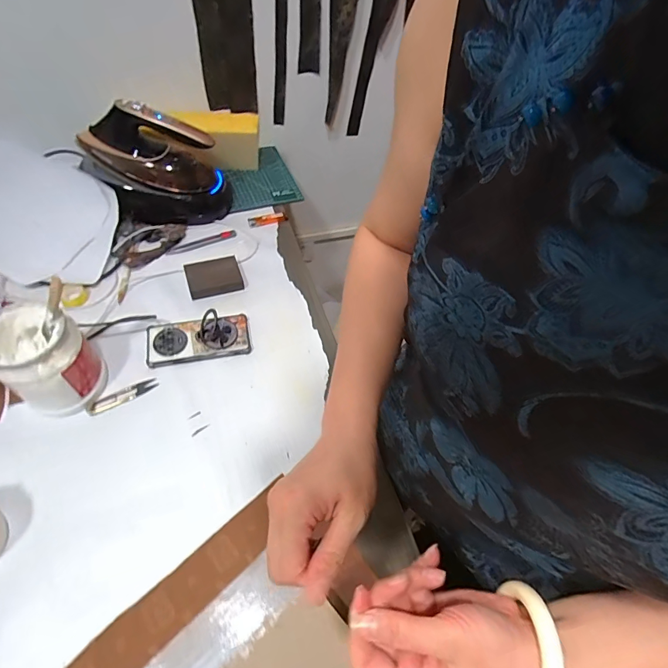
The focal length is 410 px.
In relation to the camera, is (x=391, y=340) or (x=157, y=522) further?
(x=157, y=522)

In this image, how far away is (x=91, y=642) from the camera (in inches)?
18.53

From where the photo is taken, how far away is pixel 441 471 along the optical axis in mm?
376

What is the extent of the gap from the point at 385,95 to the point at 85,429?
1.094m

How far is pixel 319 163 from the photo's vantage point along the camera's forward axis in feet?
4.120

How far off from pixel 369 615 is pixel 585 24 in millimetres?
346

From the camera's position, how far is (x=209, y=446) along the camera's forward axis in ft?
2.019

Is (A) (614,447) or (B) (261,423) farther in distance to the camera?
(B) (261,423)

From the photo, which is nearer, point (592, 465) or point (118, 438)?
point (592, 465)

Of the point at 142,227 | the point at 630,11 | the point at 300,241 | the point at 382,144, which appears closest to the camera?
the point at 630,11

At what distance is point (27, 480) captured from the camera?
0.560m

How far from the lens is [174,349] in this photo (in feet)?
2.260

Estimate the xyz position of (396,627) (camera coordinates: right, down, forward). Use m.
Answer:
(0.041, 0.194, 0.273)

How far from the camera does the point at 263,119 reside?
1.059 m

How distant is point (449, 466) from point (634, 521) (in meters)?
0.163

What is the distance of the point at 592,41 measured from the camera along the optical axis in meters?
0.160

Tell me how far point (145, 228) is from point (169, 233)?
53 mm

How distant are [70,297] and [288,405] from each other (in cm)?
47.2

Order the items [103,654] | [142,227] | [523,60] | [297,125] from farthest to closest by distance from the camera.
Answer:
[297,125], [142,227], [103,654], [523,60]

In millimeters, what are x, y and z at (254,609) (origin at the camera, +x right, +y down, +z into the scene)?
(-93, 316, 469)

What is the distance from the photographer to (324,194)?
1367mm

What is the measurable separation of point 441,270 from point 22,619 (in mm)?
618

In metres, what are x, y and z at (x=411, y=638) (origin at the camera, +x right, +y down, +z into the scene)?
(0.050, 0.199, 0.269)
